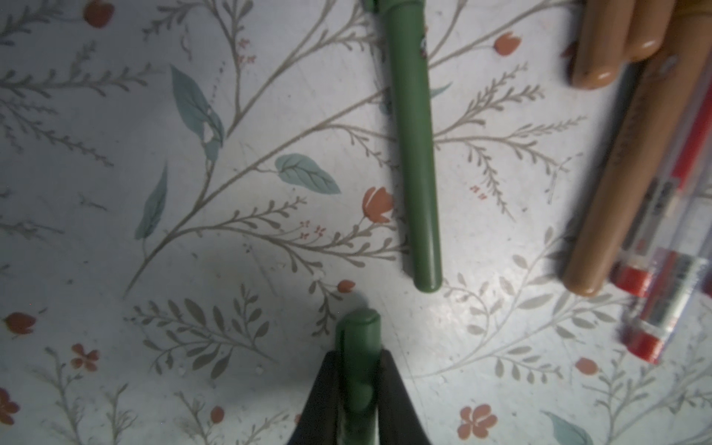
The camera is separated from the held dark green pen at x=359, y=365 by eighty-three millimetres.
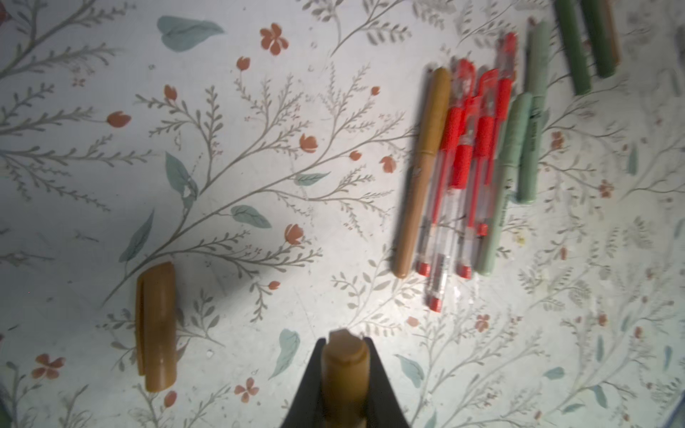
The camera is separated from the loose golden-brown cap at x=156, y=325 by one hundred sixteen millimetres.
